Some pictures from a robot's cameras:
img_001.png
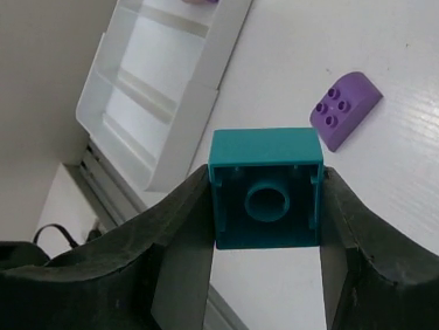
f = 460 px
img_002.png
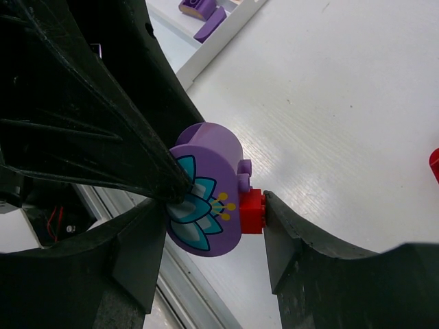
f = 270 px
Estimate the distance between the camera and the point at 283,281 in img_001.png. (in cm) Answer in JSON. {"value_cm": 40.0}
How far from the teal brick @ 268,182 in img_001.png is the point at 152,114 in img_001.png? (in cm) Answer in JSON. {"value_cm": 50.1}
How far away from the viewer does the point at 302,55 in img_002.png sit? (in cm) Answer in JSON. {"value_cm": 37.2}
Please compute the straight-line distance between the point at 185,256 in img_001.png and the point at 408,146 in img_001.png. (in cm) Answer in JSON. {"value_cm": 26.1}
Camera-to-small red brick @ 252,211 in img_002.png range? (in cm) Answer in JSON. {"value_cm": 12.3}
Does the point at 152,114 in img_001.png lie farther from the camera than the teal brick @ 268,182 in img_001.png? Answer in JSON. {"value": true}
